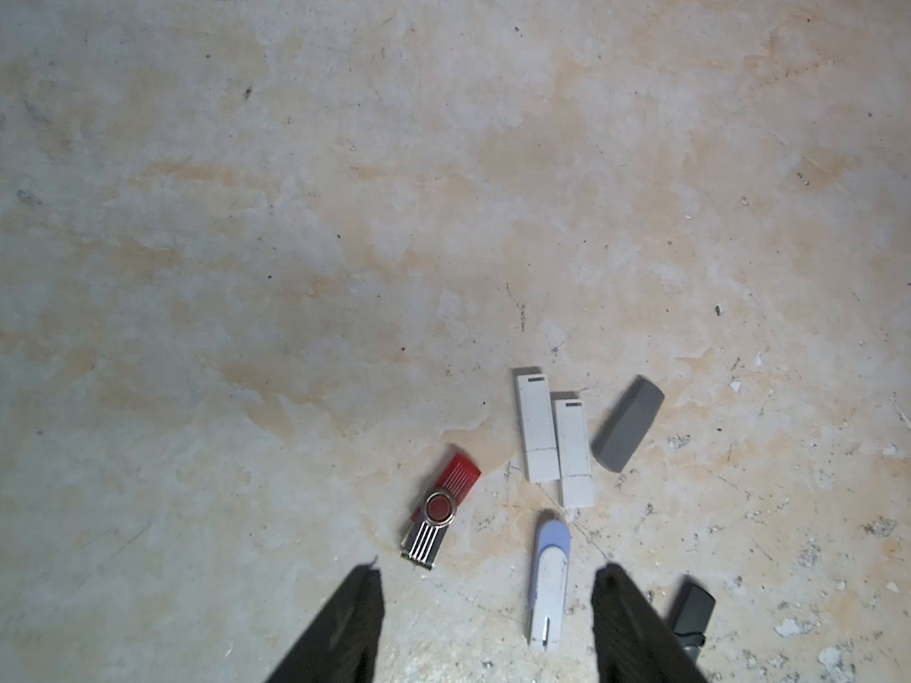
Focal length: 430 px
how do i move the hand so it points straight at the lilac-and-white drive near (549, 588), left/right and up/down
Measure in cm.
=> 2.7 cm to the right and 11.7 cm down.
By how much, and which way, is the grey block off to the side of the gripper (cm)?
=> 7.6 cm to the right.
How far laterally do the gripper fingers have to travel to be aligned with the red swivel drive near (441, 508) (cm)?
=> 2.8 cm to the left.
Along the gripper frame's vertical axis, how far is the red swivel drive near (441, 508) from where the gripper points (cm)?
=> 8.2 cm down.
